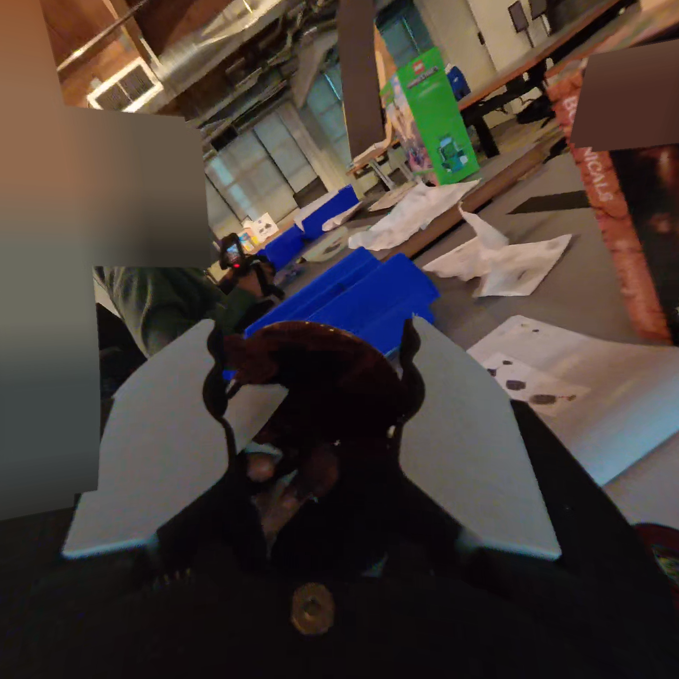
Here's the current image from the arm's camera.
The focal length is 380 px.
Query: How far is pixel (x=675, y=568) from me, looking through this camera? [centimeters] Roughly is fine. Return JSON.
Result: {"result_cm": 18}
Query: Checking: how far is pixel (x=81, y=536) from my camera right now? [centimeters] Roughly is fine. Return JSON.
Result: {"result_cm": 6}
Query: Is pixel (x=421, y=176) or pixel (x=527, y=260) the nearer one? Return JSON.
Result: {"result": "pixel (x=527, y=260)"}
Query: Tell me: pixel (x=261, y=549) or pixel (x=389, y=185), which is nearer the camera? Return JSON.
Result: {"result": "pixel (x=261, y=549)"}
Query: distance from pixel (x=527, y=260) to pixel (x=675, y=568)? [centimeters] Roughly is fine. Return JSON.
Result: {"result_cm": 36}
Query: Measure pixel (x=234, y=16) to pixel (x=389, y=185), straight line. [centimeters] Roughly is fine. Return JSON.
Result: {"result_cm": 414}
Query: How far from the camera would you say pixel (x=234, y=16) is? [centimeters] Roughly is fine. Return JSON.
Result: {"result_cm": 399}
